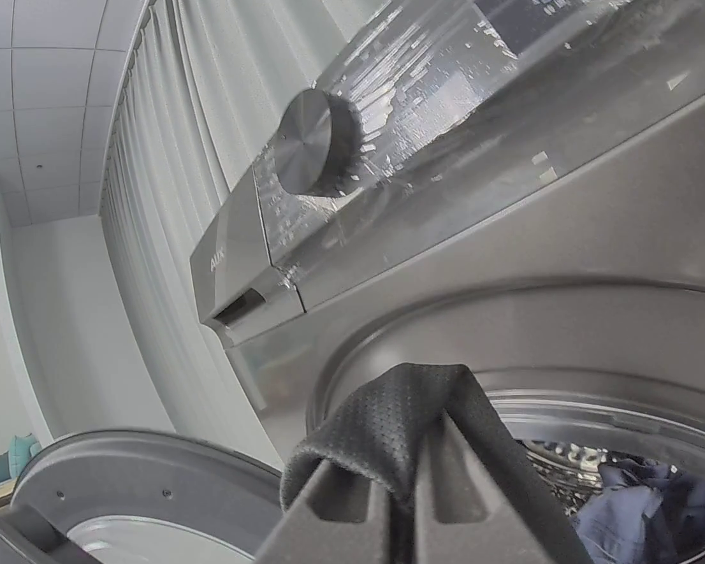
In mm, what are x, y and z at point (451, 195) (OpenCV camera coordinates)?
(42, -36, 132)

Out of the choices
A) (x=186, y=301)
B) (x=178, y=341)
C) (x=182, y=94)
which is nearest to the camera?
(x=182, y=94)

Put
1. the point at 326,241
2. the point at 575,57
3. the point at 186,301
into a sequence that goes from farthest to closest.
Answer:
the point at 186,301 → the point at 326,241 → the point at 575,57

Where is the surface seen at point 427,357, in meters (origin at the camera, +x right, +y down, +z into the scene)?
(0.042, 0.044, 0.188)

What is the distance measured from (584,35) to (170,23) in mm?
2141

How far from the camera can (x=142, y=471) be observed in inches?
10.70

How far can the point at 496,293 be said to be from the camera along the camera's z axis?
142mm

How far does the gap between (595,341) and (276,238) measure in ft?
0.629

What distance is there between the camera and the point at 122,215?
2.702 m

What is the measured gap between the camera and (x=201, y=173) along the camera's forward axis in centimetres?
135.7

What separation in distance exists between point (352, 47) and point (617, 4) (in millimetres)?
129

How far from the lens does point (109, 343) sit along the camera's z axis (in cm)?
313.4

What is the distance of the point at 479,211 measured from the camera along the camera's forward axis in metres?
0.126

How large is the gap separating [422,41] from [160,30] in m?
2.248

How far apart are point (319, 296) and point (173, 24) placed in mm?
1998

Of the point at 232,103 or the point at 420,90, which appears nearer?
the point at 420,90

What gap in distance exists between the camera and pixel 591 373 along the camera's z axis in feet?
0.417

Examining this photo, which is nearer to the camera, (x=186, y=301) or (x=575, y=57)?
(x=575, y=57)

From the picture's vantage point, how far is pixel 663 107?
68mm

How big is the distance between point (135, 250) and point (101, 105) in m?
1.262

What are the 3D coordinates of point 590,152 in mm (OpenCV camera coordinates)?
(81, -42, 90)

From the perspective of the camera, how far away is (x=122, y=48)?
1.762 m

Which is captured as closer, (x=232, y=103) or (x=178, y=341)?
(x=232, y=103)
